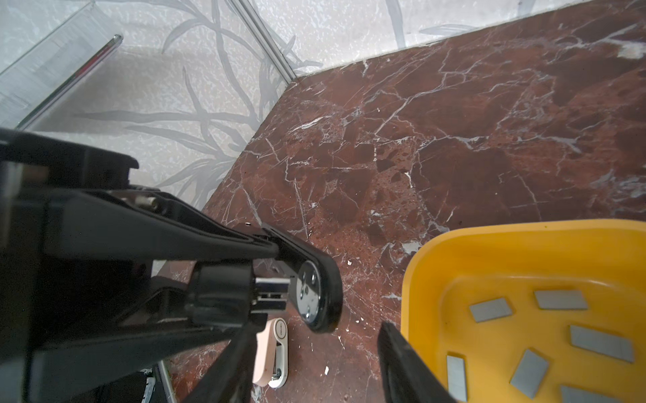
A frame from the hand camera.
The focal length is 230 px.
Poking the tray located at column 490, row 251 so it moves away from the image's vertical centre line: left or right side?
left
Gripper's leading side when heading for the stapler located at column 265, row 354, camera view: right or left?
left
